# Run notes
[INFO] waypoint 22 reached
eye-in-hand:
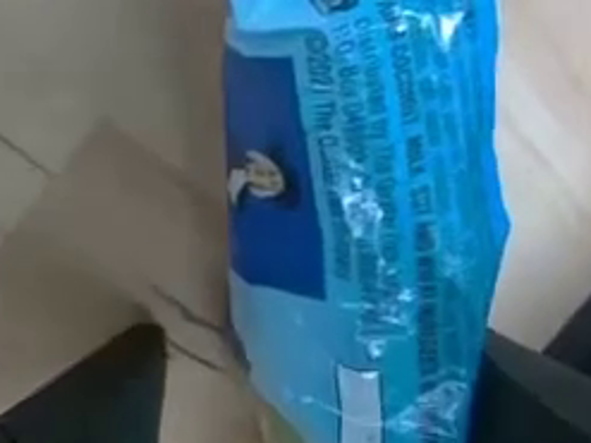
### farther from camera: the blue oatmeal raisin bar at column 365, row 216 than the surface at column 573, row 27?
No

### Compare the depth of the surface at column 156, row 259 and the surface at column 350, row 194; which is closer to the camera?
The surface at column 350, row 194

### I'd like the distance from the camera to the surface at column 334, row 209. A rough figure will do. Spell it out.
Three inches

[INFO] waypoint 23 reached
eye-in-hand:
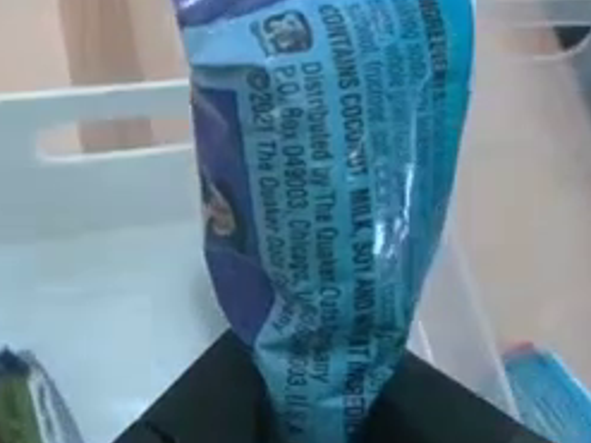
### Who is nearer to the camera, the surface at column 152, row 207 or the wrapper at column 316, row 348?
The wrapper at column 316, row 348

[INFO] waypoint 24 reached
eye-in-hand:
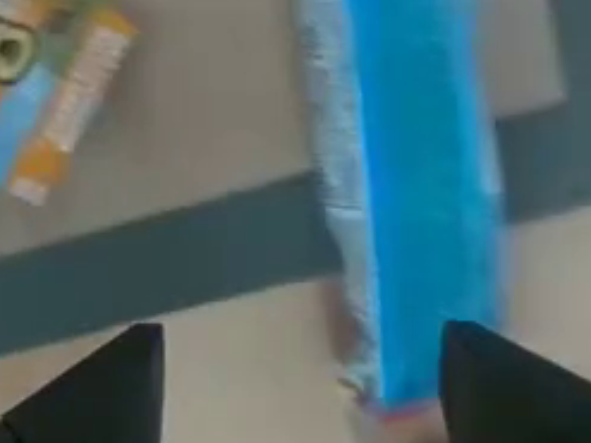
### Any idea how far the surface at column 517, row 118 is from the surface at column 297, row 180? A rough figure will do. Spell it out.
Two inches

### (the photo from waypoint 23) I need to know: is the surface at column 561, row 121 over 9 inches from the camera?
Yes

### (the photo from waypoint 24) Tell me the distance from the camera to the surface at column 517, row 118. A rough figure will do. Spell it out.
Seven inches

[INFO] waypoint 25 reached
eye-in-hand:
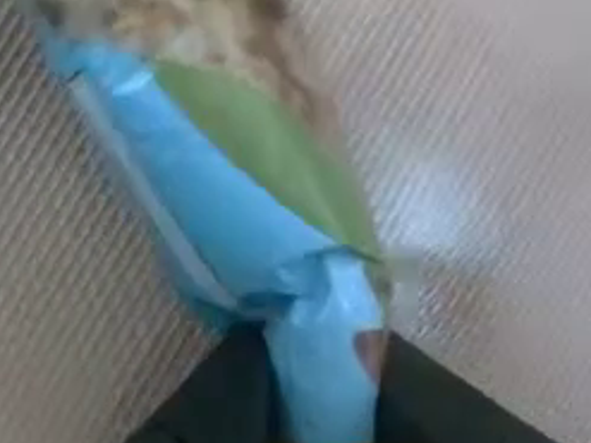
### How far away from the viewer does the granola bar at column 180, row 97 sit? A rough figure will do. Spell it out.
Four inches

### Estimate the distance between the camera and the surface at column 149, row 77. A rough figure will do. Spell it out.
Four inches

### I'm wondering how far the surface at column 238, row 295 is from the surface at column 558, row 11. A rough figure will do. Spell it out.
Three inches

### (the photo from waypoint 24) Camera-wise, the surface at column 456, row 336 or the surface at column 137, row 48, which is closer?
The surface at column 456, row 336

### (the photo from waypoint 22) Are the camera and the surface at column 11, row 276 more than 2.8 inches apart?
Yes

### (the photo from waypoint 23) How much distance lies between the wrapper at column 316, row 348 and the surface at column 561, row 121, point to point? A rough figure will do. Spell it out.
Twelve inches

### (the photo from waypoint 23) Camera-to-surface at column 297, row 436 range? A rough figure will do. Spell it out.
Three inches

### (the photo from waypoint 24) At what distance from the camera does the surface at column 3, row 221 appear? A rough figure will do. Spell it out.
Seven inches

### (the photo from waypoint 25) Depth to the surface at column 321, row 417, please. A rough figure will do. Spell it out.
Four inches

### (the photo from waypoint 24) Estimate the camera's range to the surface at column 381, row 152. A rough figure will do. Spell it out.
Six inches

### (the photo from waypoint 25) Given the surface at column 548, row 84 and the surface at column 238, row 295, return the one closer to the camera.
The surface at column 238, row 295

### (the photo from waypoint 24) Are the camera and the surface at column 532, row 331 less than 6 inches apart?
No

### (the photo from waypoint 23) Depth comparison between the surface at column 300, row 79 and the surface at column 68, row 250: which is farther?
The surface at column 68, row 250

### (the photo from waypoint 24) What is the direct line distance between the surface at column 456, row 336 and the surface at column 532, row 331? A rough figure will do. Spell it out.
Four inches

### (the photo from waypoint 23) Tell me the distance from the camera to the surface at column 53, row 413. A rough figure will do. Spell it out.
Eight inches

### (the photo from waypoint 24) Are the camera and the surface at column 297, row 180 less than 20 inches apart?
Yes

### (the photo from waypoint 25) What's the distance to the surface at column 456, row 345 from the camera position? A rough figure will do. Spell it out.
Five inches

